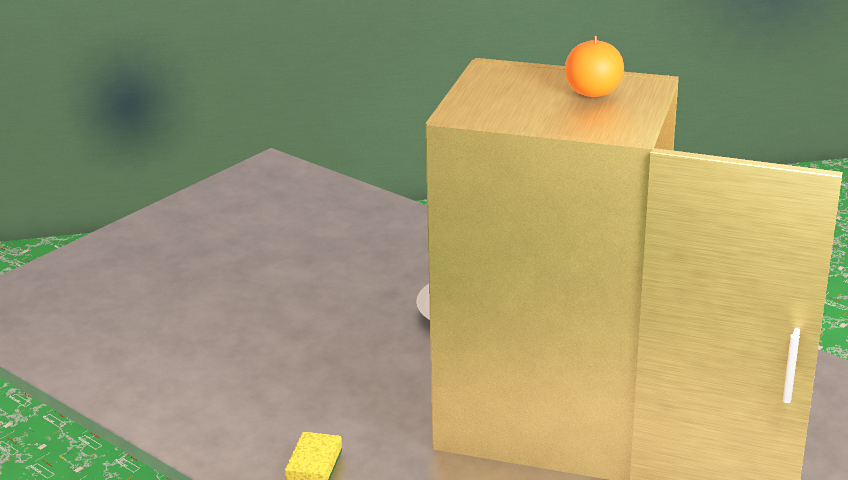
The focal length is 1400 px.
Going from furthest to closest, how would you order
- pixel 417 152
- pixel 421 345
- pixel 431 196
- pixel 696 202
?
pixel 417 152 > pixel 421 345 > pixel 431 196 > pixel 696 202

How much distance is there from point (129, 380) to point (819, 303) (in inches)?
44.19

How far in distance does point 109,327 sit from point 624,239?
40.06 inches

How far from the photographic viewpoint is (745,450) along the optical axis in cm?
193.6

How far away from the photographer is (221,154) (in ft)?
15.026

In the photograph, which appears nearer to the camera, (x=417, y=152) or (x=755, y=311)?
(x=755, y=311)

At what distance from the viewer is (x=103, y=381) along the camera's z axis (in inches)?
90.50

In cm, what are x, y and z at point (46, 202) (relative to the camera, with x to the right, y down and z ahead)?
(-122.8, -12.2, 455.4)

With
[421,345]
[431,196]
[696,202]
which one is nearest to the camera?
[696,202]

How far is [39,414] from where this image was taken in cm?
374.0

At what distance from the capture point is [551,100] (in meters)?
1.926

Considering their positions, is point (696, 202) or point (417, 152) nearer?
point (696, 202)

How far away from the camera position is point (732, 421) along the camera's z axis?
1921mm

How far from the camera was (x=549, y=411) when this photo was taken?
2023mm

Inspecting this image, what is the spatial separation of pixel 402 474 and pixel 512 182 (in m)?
0.494

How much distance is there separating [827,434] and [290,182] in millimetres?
1266

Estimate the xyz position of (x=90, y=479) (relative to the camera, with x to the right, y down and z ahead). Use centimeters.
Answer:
(-83.2, 59.8, 349.3)

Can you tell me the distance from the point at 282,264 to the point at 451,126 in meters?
0.849

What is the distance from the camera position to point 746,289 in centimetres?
181.9

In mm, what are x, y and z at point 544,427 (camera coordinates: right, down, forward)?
(176, 273, 2039)

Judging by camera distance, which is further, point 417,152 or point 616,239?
point 417,152

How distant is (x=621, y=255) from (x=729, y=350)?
193 millimetres

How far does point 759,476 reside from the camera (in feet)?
6.391
